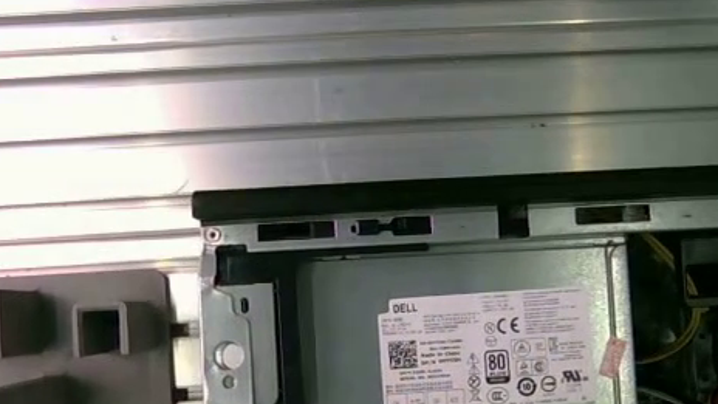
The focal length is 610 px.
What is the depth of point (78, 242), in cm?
38.1
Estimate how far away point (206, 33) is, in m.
0.388
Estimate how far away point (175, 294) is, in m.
0.381
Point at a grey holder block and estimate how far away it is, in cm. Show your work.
Position in the image: (124, 327)
Edge pixels: (72, 330), (159, 327)
Size in the image = sqrt((159 - 72)**2 + (330 - 327)**2) = 87 px
True size ~ 5.2 cm
Distance from the camera = focal length * true size / size in the image = 610 * 5.2 / 87 = 36.5 cm
